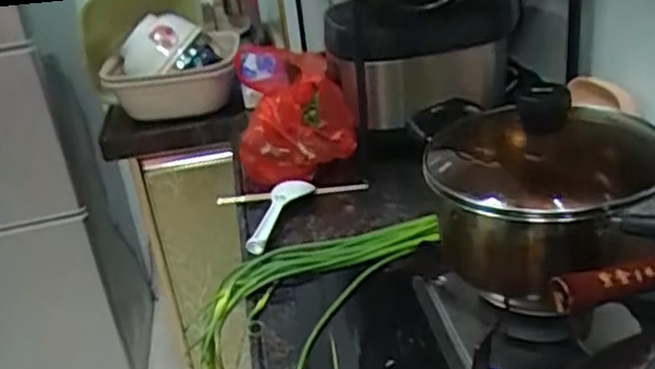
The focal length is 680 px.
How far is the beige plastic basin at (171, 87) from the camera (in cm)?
145.7
